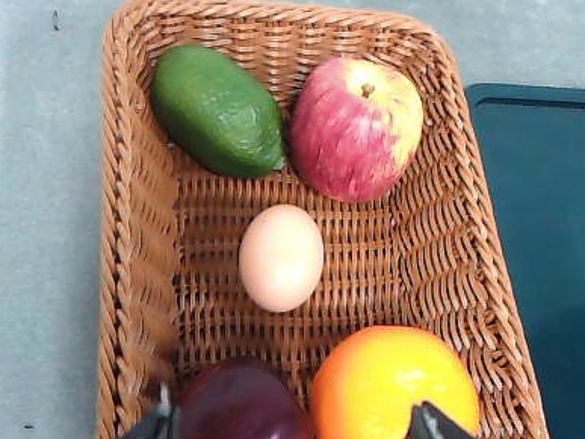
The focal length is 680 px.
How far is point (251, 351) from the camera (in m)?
0.360
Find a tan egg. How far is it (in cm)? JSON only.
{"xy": [283, 249], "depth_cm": 34.4}
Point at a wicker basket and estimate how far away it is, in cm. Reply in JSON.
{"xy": [413, 256], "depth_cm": 39.1}
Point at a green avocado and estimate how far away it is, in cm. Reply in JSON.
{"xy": [215, 109], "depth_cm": 35.6}
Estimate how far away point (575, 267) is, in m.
0.431
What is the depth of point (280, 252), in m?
0.344
